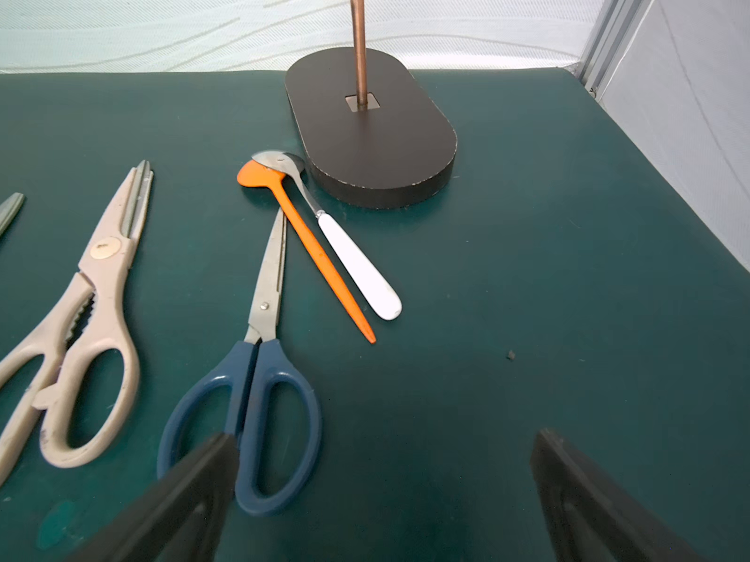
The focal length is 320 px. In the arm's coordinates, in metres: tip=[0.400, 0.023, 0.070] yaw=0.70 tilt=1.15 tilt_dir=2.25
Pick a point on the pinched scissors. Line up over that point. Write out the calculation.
Pinched scissors: at (50, 393)
Going straight down, the gripper lands at: (375, 492)
Error right in the picture ≈ -0.160 m
Error up in the picture ≈ 0.035 m
Picture right, in the arm's axes = (cos(yaw), sin(yaw)) = (cos(0.70), sin(0.70)) = (0.765, 0.644)
Picture up, in the arm's axes = (-sin(yaw), cos(yaw)) = (-0.644, 0.765)
Move = error right * picture right + error up * picture up = -0.160 * (0.765, 0.644) + 0.035 * (-0.644, 0.765) = (-0.145, -0.076) m
Goal = tip + move = (0.400, 0.023) + (-0.145, -0.076) = (0.255, -0.053) m
Length of the move = sqrt((-0.145)^2 + (-0.076)^2) = 0.164 m
Lined up before moving (within 0.02 m)? 0.164 >= 0.02, so no
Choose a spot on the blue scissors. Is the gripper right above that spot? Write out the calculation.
Blue scissors: at (251, 375)
Going straight down, the gripper lands at: (375, 492)
Error right in the picture ≈ -0.066 m
Error up in the picture ≈ 0.047 m
Picture right, in the arm's axes = (cos(yaw), sin(yaw)) = (cos(0.70), sin(0.70)) = (0.765, 0.644)
Picture up, in the arm's axes = (-sin(yaw), cos(yaw)) = (-0.644, 0.765)
Move = error right * picture right + error up * picture up = -0.066 * (0.765, 0.644) + 0.047 * (-0.644, 0.765) = (-0.081, -0.007) m
Goal = tip + move = (0.400, 0.023) + (-0.081, -0.007) = (0.319, 0.016) m
Length of the move = sqrt((-0.081)^2 + (-0.007)^2) = 0.081 m
Lined up (within 0.02 m)? 0.081 >= 0.02, so no
